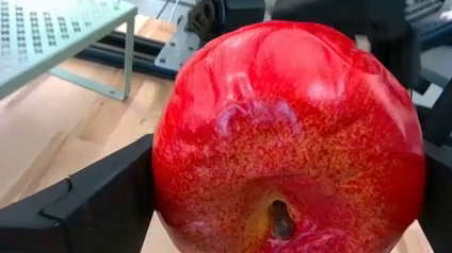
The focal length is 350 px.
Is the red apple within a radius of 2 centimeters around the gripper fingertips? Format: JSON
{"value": false}
